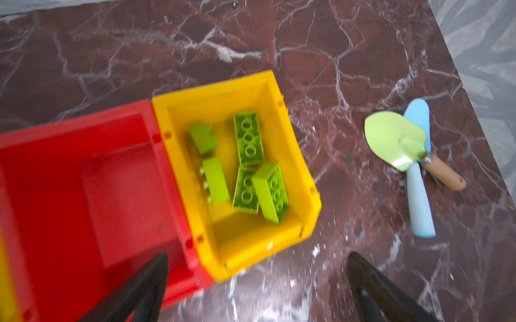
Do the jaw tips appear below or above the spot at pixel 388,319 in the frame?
Above.
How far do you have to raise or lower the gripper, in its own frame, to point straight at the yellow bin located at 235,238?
Down 9.8 centimetres.
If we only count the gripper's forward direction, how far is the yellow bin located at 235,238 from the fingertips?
10.2 centimetres.
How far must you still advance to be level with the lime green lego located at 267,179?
11.2 centimetres.
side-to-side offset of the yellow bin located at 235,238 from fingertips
Left 2.5 centimetres.
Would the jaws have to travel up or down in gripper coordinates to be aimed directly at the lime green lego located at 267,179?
Down.
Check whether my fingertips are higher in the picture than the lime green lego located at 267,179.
No.
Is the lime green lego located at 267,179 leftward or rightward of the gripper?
Right.
